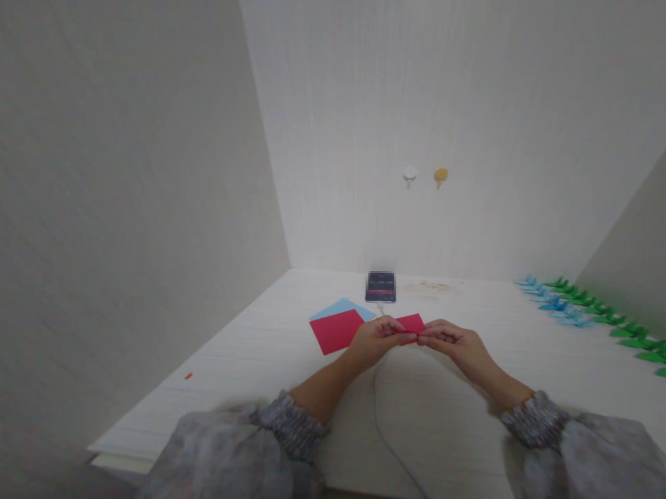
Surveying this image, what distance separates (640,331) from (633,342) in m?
0.036

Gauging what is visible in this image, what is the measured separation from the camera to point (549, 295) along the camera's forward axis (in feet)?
1.510

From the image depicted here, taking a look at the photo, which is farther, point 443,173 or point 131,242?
point 131,242

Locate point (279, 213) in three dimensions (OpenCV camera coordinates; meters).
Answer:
(-0.139, -0.131, 0.634)

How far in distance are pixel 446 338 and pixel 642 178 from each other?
0.612m

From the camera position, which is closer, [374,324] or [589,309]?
[374,324]

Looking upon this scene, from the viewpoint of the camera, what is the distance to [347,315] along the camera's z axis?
479 mm

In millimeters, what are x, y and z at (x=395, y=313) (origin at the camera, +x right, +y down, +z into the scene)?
(144, 192, 473)

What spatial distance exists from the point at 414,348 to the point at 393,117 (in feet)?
1.967

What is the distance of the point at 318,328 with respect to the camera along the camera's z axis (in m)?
0.451

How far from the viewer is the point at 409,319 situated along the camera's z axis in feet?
1.100

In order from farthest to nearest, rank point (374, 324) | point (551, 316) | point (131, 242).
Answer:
point (131, 242), point (551, 316), point (374, 324)

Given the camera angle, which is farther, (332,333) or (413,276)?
(413,276)

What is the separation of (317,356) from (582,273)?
744 mm

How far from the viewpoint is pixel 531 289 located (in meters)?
0.504

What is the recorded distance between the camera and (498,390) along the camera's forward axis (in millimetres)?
242

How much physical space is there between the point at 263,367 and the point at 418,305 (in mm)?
343

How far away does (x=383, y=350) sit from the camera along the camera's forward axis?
0.305m

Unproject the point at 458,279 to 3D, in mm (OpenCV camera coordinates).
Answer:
(384, 121, 600)

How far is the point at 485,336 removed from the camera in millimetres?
381

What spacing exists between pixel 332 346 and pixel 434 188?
1.630ft

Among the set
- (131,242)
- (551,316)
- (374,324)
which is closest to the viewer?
(374,324)

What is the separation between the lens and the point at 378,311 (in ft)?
1.581
